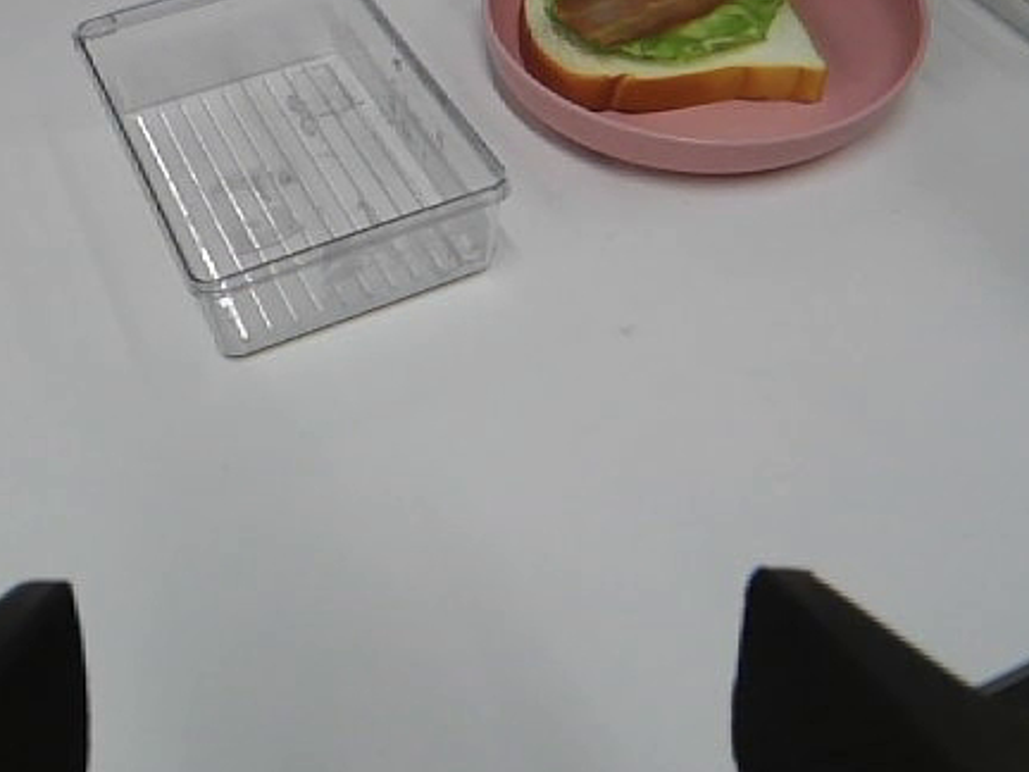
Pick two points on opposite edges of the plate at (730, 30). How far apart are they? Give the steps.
Real size ≈ 20.4 cm
Endpoints: (487, 30), (927, 30)
Size in the image = 927 - 487 = 440 px
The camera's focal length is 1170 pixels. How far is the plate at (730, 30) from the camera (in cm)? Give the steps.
Depth = focal length × real size / size in the image = 1170 × 20.4 / 440 = 54.2 cm
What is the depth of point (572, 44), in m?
0.561
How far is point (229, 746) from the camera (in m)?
0.368
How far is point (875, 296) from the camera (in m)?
0.482
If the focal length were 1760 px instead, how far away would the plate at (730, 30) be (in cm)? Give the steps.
Depth = focal length × real size / size in the image = 1760 × 20.4 / 440 = 81.6 cm
